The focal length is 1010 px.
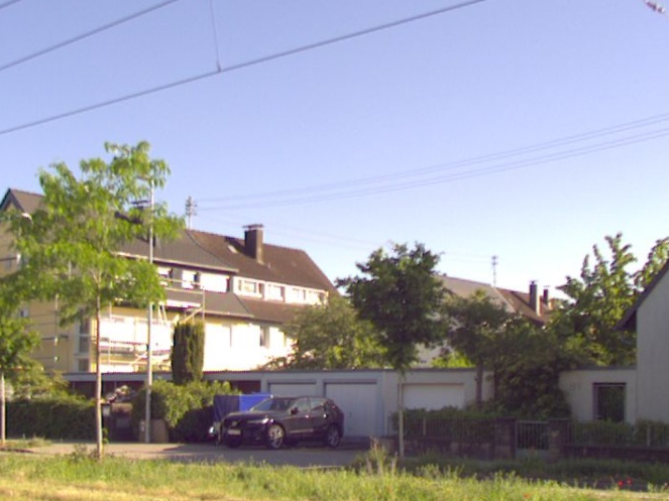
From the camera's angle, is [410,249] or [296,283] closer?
[410,249]

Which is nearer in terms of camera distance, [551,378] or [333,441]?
[551,378]

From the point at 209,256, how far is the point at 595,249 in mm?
25577

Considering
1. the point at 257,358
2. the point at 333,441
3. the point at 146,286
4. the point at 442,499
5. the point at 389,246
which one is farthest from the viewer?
the point at 257,358

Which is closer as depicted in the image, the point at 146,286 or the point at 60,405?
the point at 146,286

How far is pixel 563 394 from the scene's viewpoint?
29.3 metres

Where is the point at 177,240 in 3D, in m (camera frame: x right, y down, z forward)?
(-3.10, -0.19, 19.70)

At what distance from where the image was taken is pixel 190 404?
33.0 metres

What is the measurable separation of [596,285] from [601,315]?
11.2ft

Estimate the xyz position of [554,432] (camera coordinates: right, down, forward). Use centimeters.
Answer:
(607, 494, 2807)

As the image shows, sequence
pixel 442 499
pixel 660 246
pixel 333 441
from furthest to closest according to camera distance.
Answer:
pixel 660 246
pixel 333 441
pixel 442 499

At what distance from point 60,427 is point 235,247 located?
29.9 metres

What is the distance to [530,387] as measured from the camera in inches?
1148

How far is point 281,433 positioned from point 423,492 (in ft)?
54.7

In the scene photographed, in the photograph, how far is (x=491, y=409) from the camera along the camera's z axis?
29.9m

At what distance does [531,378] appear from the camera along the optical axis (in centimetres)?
2970

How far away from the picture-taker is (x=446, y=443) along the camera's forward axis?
2625 centimetres

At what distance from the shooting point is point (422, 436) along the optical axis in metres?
26.6

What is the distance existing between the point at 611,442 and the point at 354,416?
11768 millimetres

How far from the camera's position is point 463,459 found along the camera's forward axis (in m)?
25.5

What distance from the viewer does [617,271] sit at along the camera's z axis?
141 ft

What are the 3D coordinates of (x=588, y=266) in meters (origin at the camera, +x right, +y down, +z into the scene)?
(10.75, 0.75, 43.91)

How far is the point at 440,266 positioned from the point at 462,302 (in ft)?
17.1
